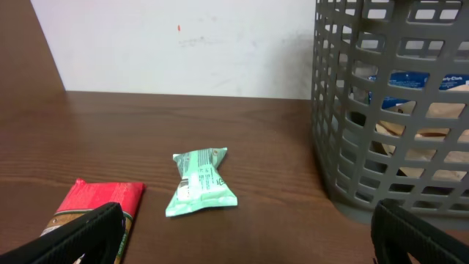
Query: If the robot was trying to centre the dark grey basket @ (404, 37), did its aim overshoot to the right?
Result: no
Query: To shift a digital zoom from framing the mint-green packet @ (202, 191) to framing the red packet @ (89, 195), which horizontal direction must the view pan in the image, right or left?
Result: left
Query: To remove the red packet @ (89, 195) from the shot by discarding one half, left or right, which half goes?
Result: left
